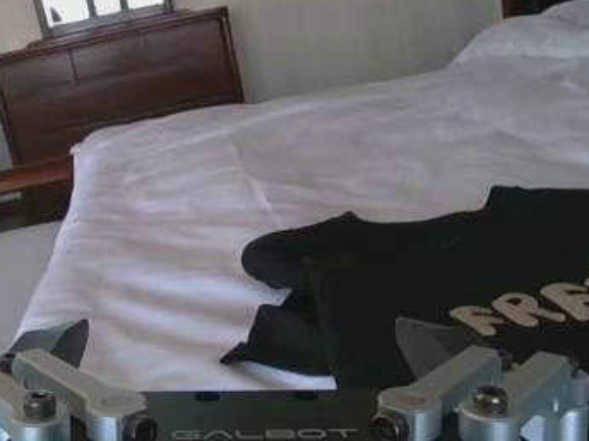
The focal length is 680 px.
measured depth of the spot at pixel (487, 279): 0.580 m
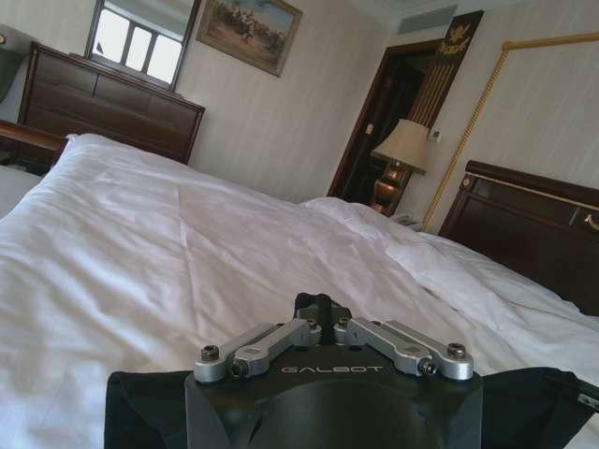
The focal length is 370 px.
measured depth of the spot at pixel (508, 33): 2.444 m
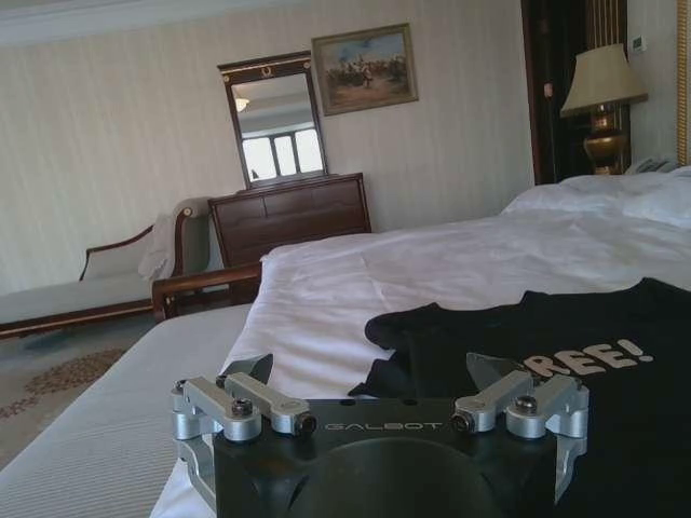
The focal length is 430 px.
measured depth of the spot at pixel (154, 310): 1.705 m
